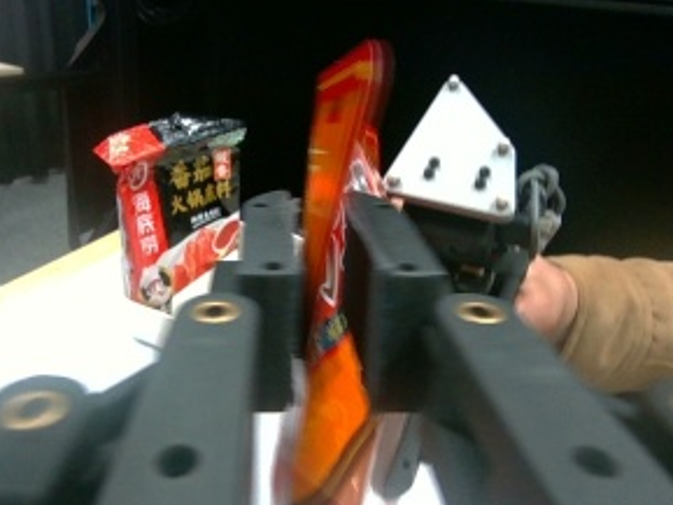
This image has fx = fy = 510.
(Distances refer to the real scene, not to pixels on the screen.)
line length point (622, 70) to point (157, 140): 90.0 centimetres
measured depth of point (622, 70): 97.4 centimetres
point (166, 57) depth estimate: 138.1 centimetres
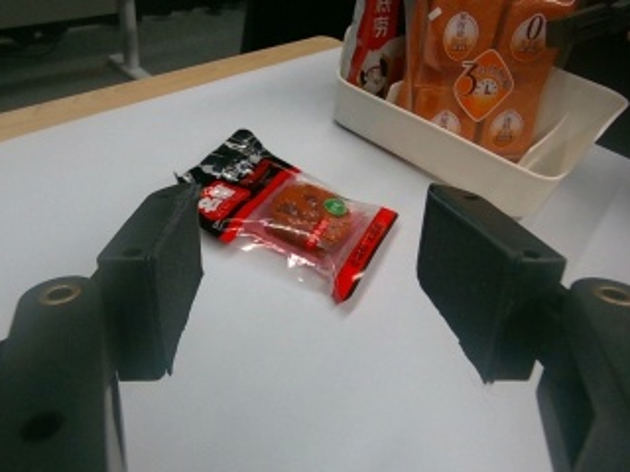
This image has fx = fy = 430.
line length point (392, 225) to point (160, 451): 22.0 centimetres
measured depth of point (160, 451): 19.4 centimetres
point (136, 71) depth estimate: 174.3 centimetres
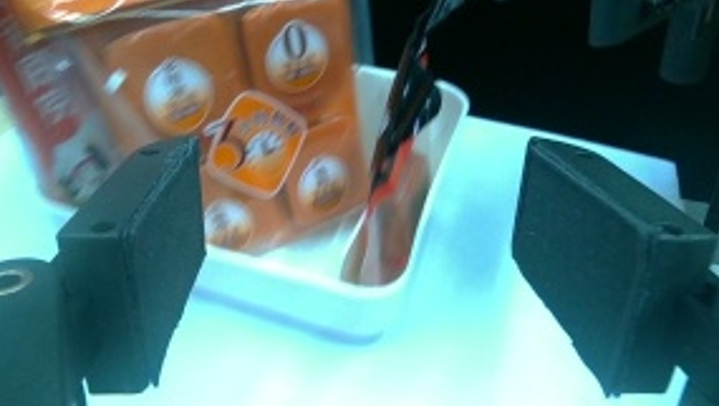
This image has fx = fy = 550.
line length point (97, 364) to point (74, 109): 24.7 centimetres
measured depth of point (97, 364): 7.6 centimetres
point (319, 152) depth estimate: 32.5 centimetres
